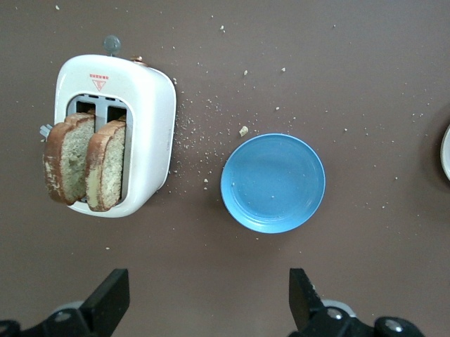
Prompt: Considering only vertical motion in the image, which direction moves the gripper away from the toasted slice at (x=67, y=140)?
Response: Down

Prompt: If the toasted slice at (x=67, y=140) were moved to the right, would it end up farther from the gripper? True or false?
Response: False

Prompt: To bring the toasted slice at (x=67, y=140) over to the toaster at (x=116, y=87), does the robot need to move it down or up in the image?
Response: Up

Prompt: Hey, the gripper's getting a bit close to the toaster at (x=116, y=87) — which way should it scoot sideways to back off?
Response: Right

